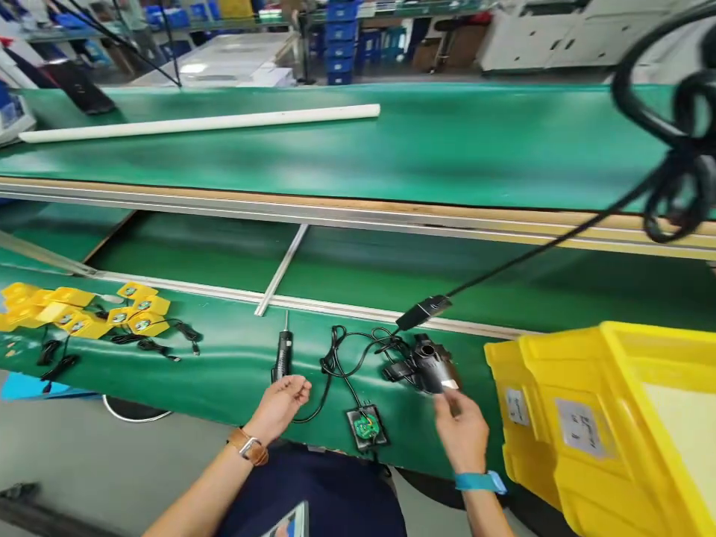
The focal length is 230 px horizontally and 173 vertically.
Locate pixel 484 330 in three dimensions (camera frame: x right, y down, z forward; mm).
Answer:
(337, 228, 718)

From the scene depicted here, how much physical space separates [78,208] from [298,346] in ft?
3.463

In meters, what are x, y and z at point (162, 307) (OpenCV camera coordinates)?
(-0.601, 0.161, 0.619)

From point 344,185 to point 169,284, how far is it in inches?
28.11

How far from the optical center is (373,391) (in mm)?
581

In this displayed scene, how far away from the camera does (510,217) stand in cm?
30.1

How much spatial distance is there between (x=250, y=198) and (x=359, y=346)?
560 mm

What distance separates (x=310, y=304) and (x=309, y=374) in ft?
0.815

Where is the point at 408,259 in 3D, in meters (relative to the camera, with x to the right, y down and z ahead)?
(0.170, -0.043, 0.882)

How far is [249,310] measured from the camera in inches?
27.09

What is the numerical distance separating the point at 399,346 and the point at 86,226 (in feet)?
4.048

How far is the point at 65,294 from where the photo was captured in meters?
0.588

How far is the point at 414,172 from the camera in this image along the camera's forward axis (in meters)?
0.479

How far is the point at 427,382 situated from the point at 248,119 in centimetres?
75.5

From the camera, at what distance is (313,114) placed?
0.355 meters

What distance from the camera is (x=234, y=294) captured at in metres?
0.709

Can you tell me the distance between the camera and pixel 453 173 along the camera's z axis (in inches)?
19.25

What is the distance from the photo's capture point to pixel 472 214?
29.5 cm
